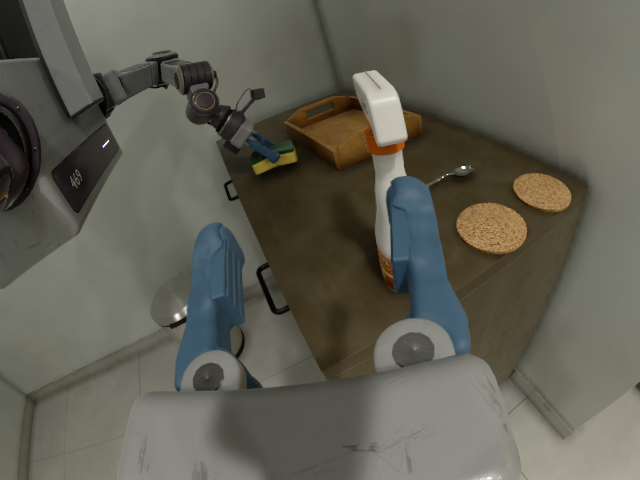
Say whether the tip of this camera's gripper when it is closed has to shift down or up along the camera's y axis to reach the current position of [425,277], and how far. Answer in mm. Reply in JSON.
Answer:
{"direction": "down", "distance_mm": 17}

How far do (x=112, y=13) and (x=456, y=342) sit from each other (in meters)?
1.154

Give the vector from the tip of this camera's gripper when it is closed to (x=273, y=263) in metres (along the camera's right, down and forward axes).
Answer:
(-0.062, 0.040, 0.314)

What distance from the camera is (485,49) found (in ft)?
1.460

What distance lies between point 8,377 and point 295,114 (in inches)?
84.55

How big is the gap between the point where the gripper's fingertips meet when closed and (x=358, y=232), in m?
0.321

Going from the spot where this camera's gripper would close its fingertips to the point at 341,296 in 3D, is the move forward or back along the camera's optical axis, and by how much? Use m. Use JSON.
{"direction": "forward", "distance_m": 0.238}

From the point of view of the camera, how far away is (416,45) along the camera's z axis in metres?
0.608

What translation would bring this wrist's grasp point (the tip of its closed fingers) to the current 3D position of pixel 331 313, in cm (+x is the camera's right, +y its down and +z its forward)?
(1.7, 9.0, 22.3)

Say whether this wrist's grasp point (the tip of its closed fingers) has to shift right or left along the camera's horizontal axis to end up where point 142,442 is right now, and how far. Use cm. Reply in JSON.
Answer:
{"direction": "left", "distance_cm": 3.0}

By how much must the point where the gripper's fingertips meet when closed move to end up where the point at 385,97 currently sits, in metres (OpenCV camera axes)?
(0.051, -0.096, 0.082)

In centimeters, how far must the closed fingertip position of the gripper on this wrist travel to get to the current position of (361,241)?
30.6

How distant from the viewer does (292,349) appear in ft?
3.906

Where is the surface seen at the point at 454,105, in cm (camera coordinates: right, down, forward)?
(30.4, -30.4, 61.2)

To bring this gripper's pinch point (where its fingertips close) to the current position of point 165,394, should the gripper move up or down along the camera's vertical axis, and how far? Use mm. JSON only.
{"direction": "down", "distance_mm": 39}

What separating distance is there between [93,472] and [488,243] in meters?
1.690

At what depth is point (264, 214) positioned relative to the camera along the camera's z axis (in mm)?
542

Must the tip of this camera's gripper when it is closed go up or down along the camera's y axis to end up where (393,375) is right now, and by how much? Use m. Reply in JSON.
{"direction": "down", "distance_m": 0.029}

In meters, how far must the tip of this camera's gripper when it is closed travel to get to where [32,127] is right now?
0.268

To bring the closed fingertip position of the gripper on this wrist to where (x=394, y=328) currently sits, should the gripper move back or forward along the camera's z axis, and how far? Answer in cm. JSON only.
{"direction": "back", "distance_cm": 5.5}
